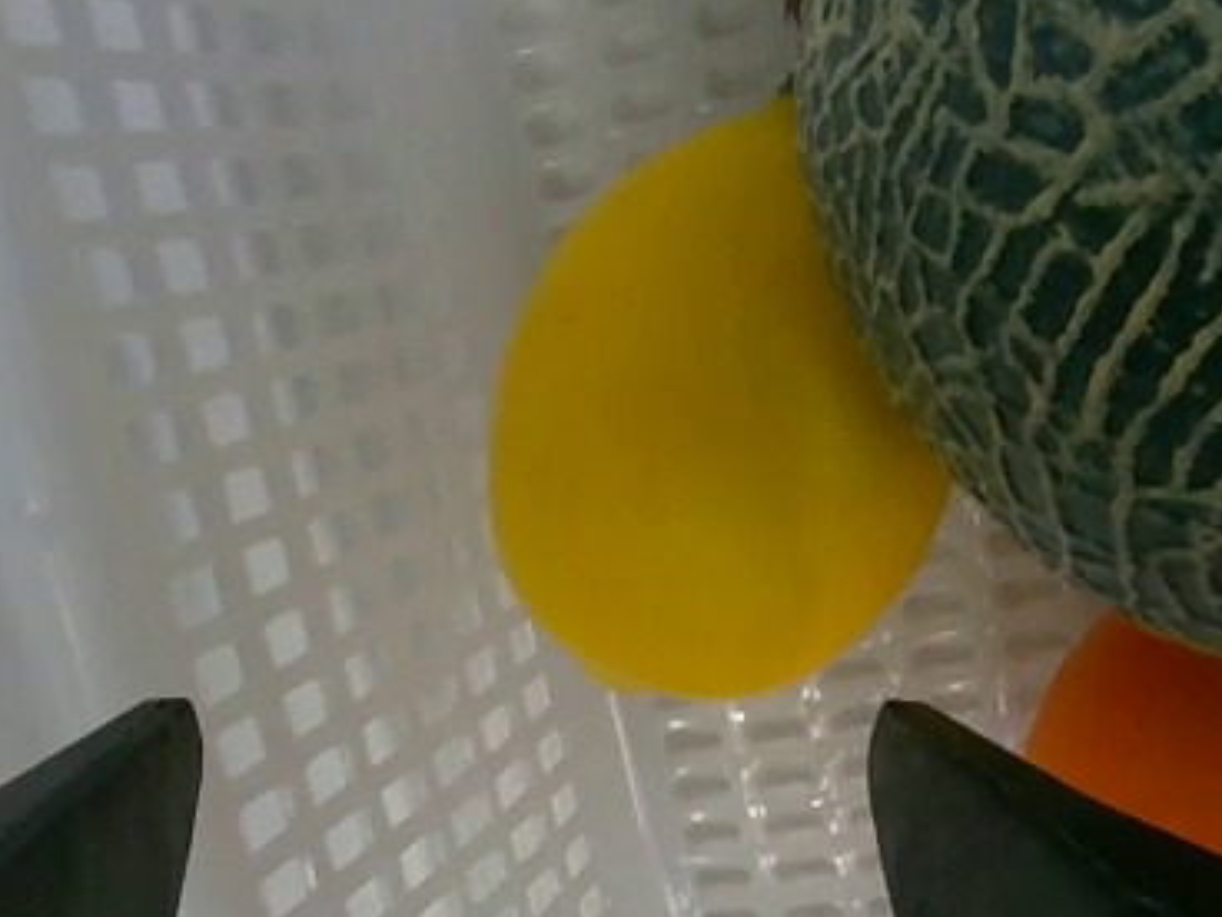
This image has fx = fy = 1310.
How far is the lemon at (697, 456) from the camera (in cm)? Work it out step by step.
Physical size ≈ 7.2 cm
Edges: (593, 208), (793, 682)
Apparent size = √((793 − 593)² + (682 − 208)²) = 514 px
Distance = focal length × physical size ÷ apparent size = 1310 × 7.2 ÷ 514 = 18.4 cm
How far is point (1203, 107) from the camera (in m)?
0.083
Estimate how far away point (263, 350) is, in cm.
18.5
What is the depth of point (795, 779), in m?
0.245
